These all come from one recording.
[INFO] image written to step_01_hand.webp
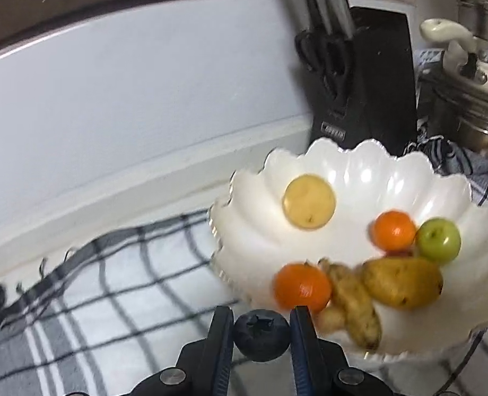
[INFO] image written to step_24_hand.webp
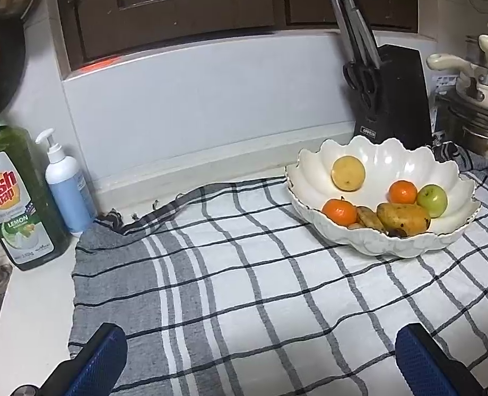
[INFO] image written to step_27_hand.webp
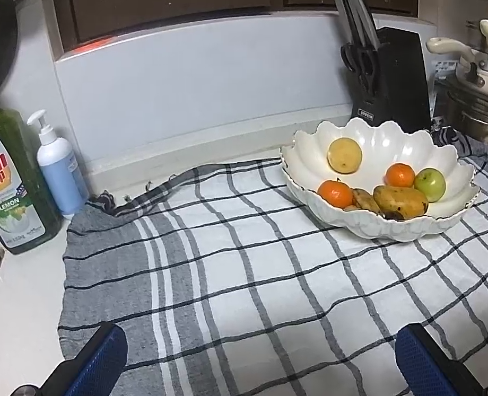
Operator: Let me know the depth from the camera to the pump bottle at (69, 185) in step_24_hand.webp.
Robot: around 45.6 cm
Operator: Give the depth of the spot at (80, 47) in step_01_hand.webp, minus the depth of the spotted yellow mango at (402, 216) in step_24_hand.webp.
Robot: -9.8 cm
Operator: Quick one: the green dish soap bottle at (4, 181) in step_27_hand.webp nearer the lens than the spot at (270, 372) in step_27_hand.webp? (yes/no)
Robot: no
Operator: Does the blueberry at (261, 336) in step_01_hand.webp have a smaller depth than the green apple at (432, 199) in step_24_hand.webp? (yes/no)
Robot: yes
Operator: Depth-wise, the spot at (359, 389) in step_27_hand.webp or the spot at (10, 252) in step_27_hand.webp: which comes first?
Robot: the spot at (359, 389) in step_27_hand.webp
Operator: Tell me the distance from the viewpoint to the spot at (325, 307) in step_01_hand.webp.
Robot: around 24.7 cm
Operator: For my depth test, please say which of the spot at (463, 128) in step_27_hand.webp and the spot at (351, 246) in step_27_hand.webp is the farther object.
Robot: the spot at (463, 128) in step_27_hand.webp
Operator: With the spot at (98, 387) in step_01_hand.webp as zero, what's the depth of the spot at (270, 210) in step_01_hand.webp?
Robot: around 13.1 cm
